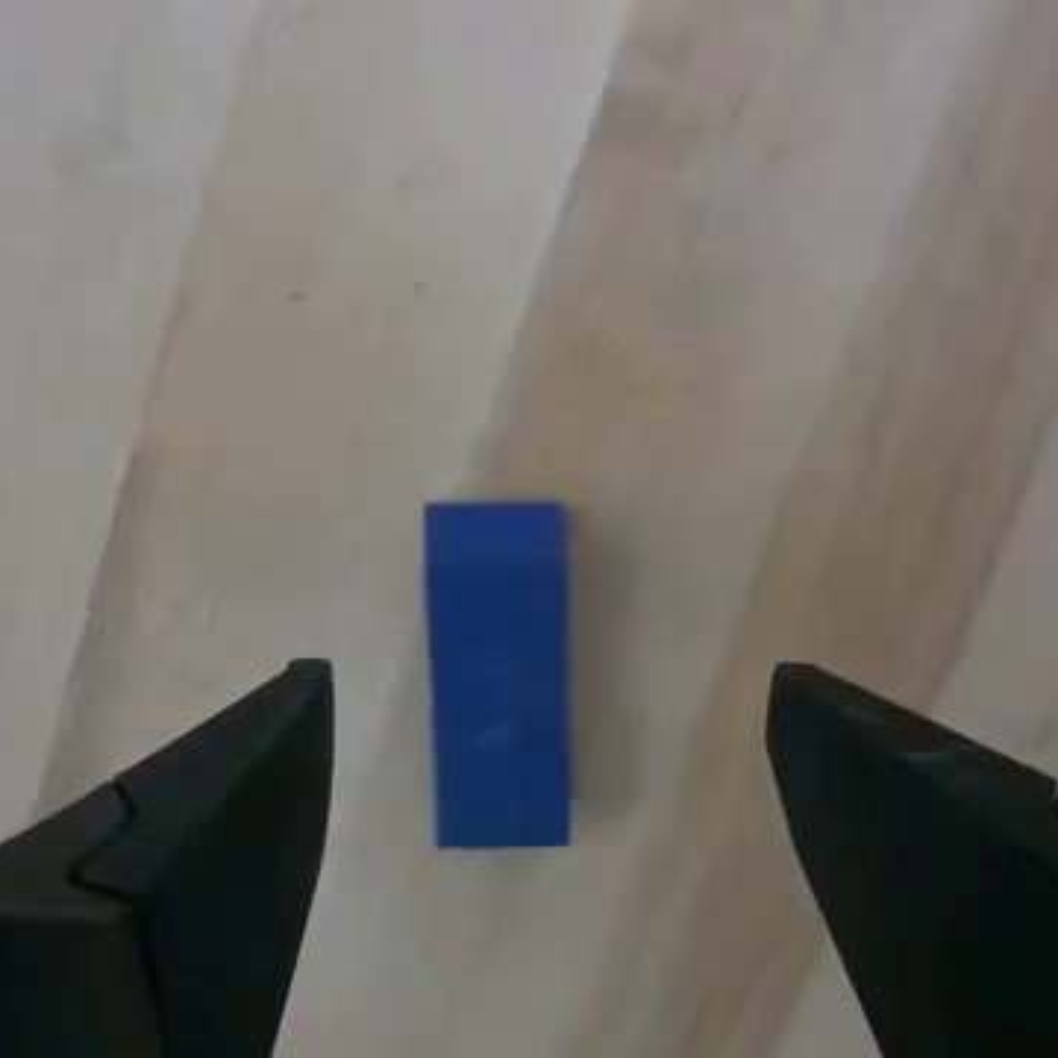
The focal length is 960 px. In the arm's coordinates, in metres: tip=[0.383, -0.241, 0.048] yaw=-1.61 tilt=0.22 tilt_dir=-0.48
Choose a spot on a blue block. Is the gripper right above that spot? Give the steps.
Blue block: pixel (501, 674)
Spot straight below the gripper: (518, 635)
Error right in the image ≈ -0.003 m
Error up in the image ≈ -0.005 m
Image right, in the arm's axes = (cos(yaw), sin(yaw)) = (cos(-1.61), sin(-1.61)) = (-0.039, -0.999)
Image up, in the arm's axes = (-sin(yaw), cos(yaw)) = (0.999, -0.039)
Move = error right × image right + error up × image up = -0.003 × (-0.039, -0.999) + (-0.005) × (0.999, -0.039) = (-0.005, 0.003) m
Target = tip + move = (0.383, -0.241) + (-0.005, 0.003) = (0.378, -0.238) m
Distance to move = √((-0.005)² + 0.003²) = 0.006 m
Lined up (within 0.02 m)? 0.006 < 0.02, so yes
